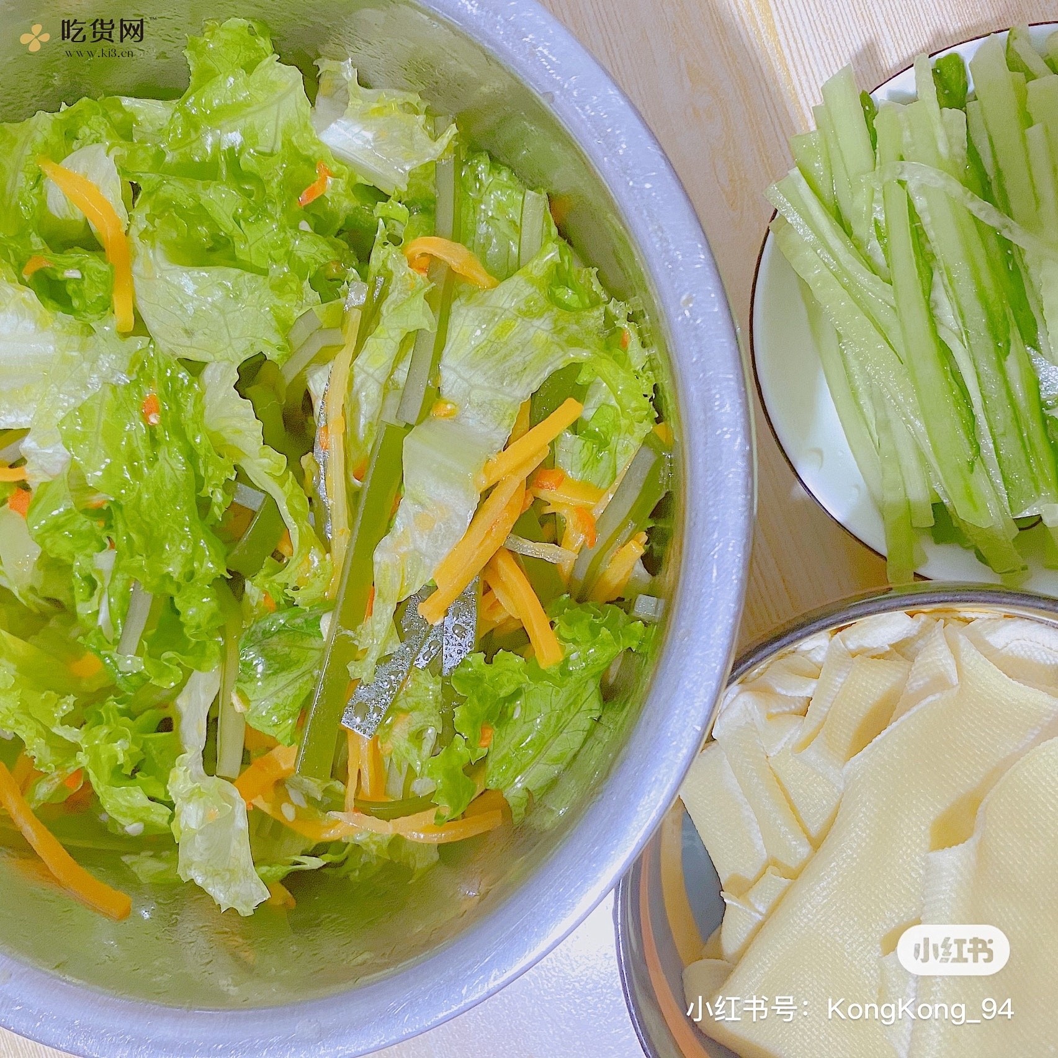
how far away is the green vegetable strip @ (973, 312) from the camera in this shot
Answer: The distance from the camera to the green vegetable strip @ (973, 312) is 38.9 cm.
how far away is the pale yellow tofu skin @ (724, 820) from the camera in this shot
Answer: The distance from the camera to the pale yellow tofu skin @ (724, 820) is 39.5 cm.
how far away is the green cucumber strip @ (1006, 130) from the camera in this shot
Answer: The distance from the camera to the green cucumber strip @ (1006, 130) is 39.1 cm.
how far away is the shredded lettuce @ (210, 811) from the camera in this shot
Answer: The distance from the camera to the shredded lettuce @ (210, 811) is 34.8 cm.
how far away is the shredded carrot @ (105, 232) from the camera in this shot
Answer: The distance from the camera to the shredded carrot @ (105, 232) is 35.2 cm.
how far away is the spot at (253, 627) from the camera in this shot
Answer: The distance from the camera to the spot at (253, 627) is 35.7 cm.
